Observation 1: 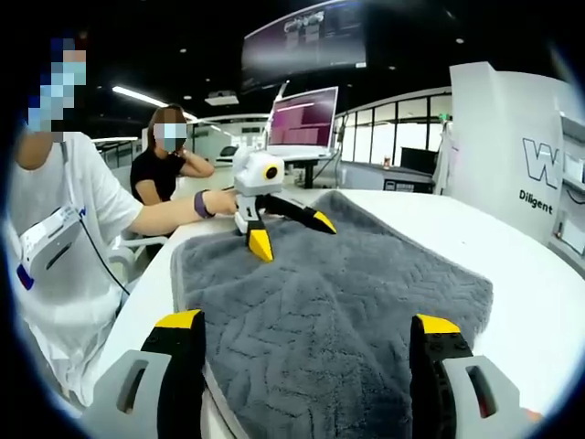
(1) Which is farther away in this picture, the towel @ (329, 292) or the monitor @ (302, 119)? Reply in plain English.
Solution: The more distant is the monitor.
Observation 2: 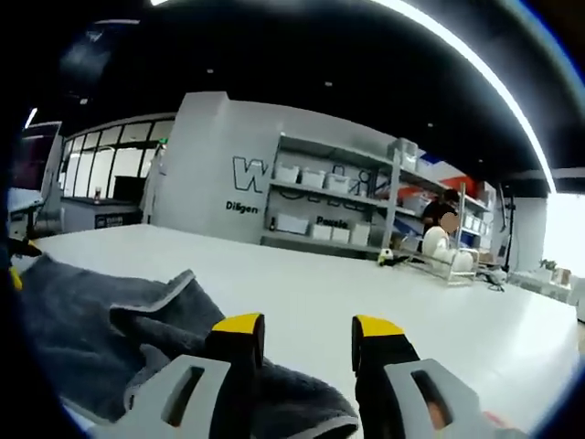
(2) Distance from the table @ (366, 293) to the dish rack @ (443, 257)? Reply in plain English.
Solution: I'd say 0.516 meters.
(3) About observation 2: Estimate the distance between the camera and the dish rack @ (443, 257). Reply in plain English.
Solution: That's 0.733 meters.
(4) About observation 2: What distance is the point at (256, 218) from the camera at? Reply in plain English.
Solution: The depth is 2.677 meters.
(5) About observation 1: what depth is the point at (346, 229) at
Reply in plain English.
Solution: Its depth is about 0.345 meters.
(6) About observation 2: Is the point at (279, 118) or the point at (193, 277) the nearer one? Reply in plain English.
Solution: Should be the point at (193, 277).
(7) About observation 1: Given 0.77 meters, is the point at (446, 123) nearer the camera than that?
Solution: nope
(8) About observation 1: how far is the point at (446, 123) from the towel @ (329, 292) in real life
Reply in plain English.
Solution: Roughly 2.909 meters in a straight line.
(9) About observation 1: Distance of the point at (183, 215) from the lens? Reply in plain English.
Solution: It's roughly 0.357 meters from the lens.
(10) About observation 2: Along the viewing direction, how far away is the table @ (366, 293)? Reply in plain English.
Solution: That's 0.525 meters.
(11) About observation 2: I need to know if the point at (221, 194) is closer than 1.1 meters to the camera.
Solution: nope
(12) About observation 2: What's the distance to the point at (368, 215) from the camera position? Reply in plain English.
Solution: Depth: 2.872 meters.
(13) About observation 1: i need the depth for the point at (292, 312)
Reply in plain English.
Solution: About 0.162 meters.
